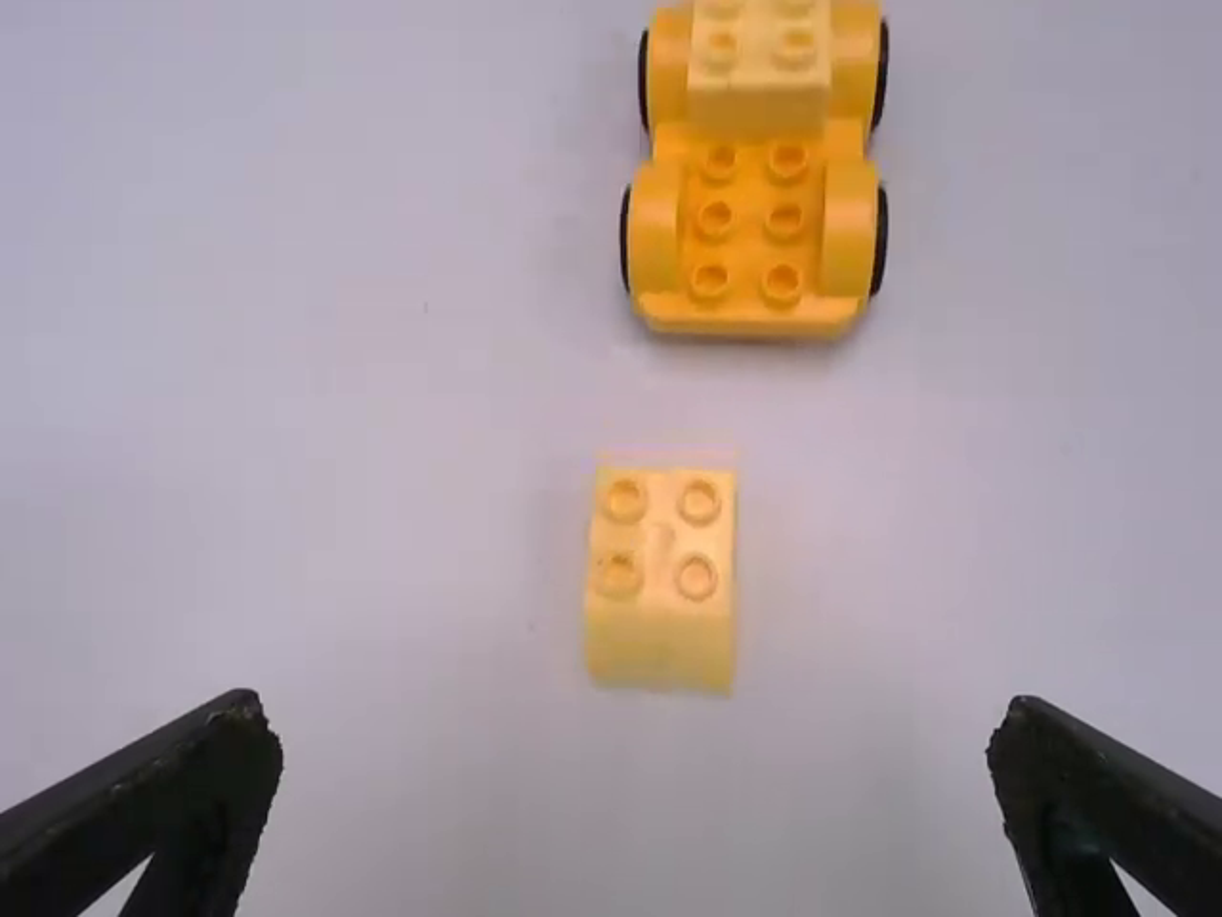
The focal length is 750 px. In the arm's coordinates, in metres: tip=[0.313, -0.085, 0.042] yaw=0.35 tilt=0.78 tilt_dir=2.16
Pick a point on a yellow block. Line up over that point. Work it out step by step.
Yellow block: pixel (659, 606)
Spot straight below the gripper: (709, 717)
Error right in the picture ≈ -0.007 m
Error up in the picture ≈ 0.023 m
Picture right, in the arm's axes = (cos(yaw), sin(yaw)) = (cos(0.35), sin(0.35)) = (0.939, 0.343)
Picture up, in the arm's axes = (-sin(yaw), cos(yaw)) = (-0.343, 0.939)
Move = error right × picture right + error up × picture up = -0.007 × (0.939, 0.343) + 0.023 × (-0.343, 0.939) = (-0.014, 0.019) m
Goal = tip + move = (0.313, -0.085) + (-0.014, 0.019) = (0.299, -0.066) m
Distance to move = √((-0.014)² + 0.019²) = 0.024 m
Lined up before the move (within 0.02 m)? 0.024 ≥ 0.02, so no
